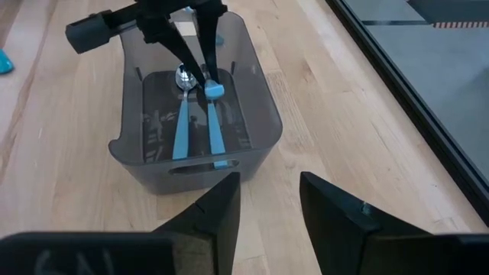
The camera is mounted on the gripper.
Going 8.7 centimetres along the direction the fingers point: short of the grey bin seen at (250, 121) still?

Yes.

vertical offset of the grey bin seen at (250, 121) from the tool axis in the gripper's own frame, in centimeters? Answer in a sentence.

Shift 2.9 centimetres down.

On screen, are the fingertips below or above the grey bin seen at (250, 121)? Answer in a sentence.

The fingertips appear below the grey bin seen at (250, 121) in the image.

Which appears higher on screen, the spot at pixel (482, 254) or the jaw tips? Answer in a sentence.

In the camera image, the jaw tips appear higher than the spot at pixel (482, 254).

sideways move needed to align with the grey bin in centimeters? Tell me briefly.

0.6 centimetres left, more or less.

